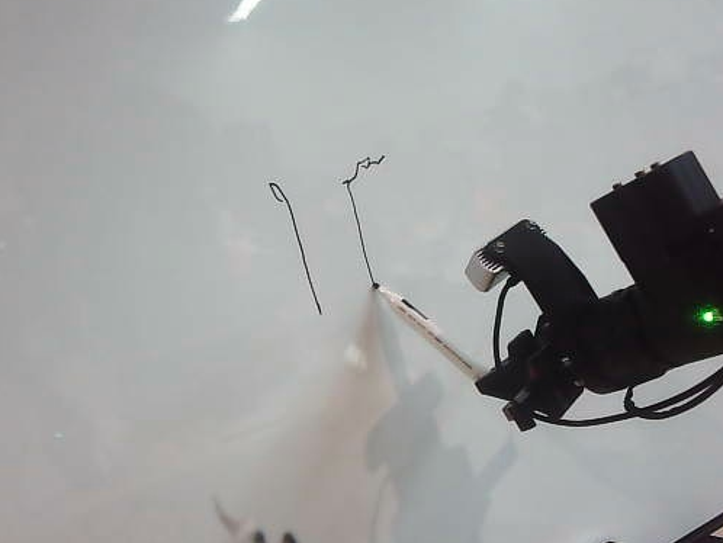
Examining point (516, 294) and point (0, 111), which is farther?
point (516, 294)

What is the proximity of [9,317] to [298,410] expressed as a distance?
9.22 inches

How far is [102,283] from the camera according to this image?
0.482 m

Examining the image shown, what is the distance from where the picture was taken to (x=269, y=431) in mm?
545

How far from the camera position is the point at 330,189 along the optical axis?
551 mm

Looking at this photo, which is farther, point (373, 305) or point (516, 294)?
point (516, 294)

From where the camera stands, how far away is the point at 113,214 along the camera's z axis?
0.482 meters

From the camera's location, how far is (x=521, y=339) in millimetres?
452

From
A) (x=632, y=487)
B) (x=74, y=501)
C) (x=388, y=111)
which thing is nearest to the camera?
(x=74, y=501)

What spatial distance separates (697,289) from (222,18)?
1.231ft

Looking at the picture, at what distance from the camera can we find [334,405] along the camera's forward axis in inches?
22.34

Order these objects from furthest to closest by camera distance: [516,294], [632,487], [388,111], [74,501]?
1. [632,487]
2. [516,294]
3. [388,111]
4. [74,501]

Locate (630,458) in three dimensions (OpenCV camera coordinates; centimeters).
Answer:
(29.0, 20.2, 72.2)

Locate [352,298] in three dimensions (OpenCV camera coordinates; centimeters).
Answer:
(-0.8, 2.3, 56.7)

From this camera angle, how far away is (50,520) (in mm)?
480

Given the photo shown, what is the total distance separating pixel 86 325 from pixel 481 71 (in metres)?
0.398

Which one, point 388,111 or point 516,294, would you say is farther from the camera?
point 516,294

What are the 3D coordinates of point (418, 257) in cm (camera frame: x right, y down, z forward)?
(5.1, -1.2, 59.1)

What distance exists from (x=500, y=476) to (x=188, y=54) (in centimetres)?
47.8

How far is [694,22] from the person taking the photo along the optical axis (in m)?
0.702

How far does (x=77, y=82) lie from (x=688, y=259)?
0.409 m

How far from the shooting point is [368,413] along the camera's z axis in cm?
58.2

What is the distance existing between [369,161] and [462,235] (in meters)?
0.113
